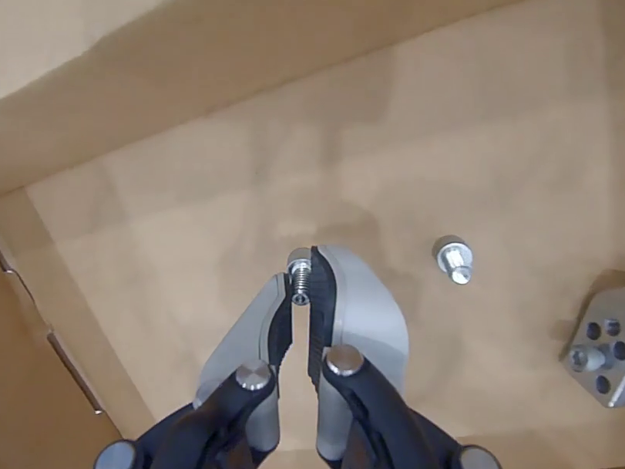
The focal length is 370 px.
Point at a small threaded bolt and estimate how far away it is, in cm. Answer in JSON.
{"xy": [300, 281], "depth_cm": 12.3}
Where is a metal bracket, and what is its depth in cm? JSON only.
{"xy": [619, 338], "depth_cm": 12.5}
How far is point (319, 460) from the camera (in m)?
0.195
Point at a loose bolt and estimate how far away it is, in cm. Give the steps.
Position in the image: (455, 260)
Edge pixels: (438, 240), (471, 275)
Span in pixels = √((471 - 438)² + (275 - 240)²) = 48 px
Real span ≈ 1.8 cm
Distance from the camera = focal length · real span / span in pixels = 370 · 1.8 / 48 = 13.9 cm
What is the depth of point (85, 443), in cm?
19.5
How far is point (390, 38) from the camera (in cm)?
11.2
